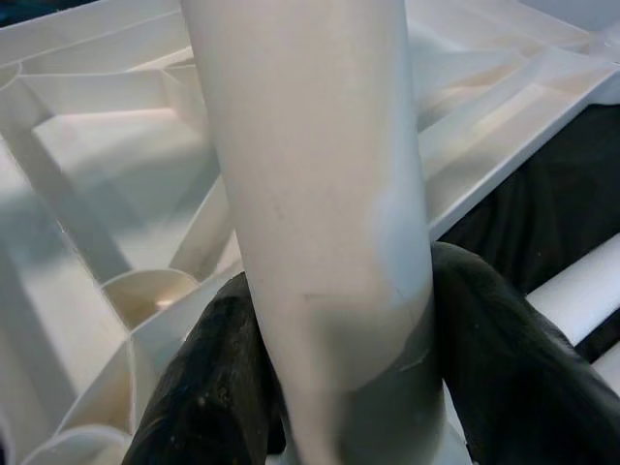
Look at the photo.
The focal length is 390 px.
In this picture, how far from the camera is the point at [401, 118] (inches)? 2.5 inches
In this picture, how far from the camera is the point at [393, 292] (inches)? 2.6 inches
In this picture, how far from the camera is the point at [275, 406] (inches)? 2.9 inches
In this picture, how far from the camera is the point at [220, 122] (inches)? 2.5 inches
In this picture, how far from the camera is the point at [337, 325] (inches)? 2.6 inches
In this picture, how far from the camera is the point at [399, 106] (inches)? 2.5 inches
